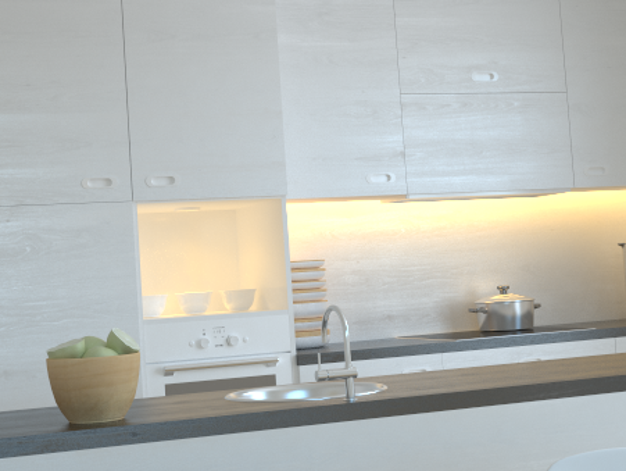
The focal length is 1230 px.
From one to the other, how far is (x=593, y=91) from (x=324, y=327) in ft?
9.47

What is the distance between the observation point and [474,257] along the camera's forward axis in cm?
559

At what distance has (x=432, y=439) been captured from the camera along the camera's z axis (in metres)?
2.81

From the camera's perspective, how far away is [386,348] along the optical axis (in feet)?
15.6

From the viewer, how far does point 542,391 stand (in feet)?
9.58

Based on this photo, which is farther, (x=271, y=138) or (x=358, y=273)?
(x=358, y=273)

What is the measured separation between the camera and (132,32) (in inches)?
175

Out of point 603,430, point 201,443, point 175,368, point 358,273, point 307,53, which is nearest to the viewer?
point 201,443

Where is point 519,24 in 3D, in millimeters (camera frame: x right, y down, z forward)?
(890, -910, 5294)

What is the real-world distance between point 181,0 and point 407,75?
1.06 meters

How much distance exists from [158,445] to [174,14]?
2319 mm

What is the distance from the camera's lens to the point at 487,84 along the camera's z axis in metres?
5.22

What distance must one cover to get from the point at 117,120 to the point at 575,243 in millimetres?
2415

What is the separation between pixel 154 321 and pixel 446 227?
165cm

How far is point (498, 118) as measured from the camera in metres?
5.23

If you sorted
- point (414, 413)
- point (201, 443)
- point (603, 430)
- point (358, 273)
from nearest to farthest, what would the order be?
1. point (201, 443)
2. point (414, 413)
3. point (603, 430)
4. point (358, 273)

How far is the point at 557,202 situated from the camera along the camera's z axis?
577 centimetres

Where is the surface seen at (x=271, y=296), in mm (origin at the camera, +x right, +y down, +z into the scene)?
(-164, 237, 4807)

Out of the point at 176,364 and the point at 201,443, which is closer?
the point at 201,443

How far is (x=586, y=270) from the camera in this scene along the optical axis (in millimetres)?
5804

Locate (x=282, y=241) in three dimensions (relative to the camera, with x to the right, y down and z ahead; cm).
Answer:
(-12, 2, 466)

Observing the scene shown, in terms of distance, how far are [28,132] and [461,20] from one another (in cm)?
194

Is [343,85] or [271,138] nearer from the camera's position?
[271,138]
